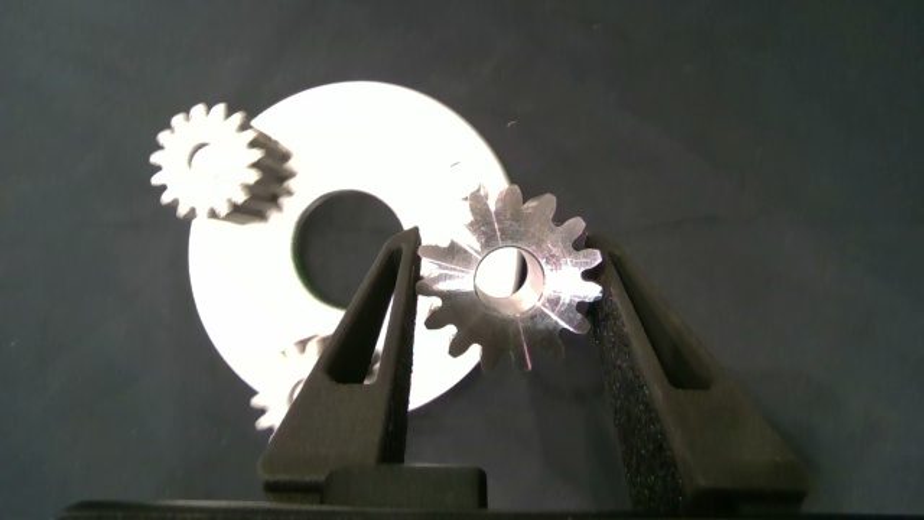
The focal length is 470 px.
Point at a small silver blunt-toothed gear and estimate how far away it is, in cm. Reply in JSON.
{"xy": [225, 172], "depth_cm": 16.9}
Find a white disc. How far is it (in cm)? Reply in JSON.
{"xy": [380, 143], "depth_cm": 19.1}
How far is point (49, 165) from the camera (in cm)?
21.3
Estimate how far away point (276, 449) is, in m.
0.07
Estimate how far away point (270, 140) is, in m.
0.18
